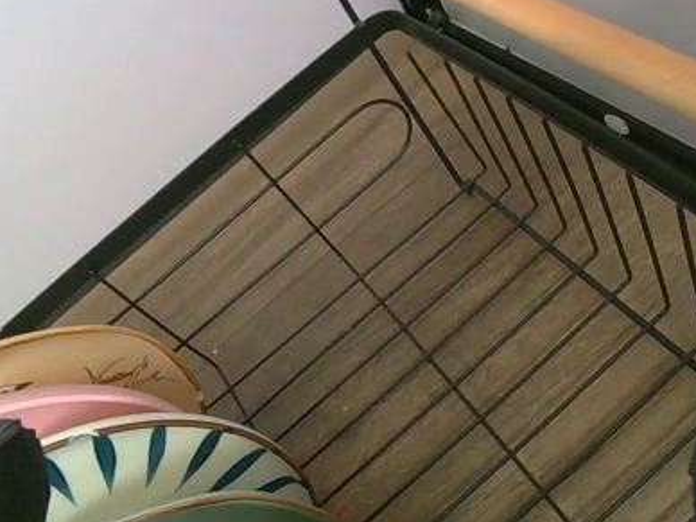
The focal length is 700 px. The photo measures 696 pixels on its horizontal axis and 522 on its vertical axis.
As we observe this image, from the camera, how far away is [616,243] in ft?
1.393

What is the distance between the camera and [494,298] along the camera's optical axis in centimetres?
44.7

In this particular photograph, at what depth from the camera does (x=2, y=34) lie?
529 millimetres

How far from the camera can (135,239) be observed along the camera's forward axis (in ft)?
1.367

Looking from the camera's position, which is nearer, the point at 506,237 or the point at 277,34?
the point at 506,237

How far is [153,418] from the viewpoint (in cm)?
30.9

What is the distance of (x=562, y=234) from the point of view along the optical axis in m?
0.445

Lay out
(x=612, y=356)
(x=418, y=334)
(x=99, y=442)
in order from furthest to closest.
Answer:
(x=418, y=334) → (x=612, y=356) → (x=99, y=442)

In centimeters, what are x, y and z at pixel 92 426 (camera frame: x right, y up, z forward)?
(-10.7, -6.9, 30.0)

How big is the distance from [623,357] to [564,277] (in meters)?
0.063

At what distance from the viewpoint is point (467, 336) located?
442 mm

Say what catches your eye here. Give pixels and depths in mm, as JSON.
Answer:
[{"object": "wooden rod handle", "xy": [646, 69], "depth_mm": 234}]

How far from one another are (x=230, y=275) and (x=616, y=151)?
0.357 m

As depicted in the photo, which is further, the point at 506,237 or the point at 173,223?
the point at 173,223

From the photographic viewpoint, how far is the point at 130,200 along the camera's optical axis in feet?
2.154

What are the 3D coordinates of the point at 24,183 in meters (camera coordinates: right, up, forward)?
(-0.279, 0.067, 0.600)

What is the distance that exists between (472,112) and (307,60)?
226 mm

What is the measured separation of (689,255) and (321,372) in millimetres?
241
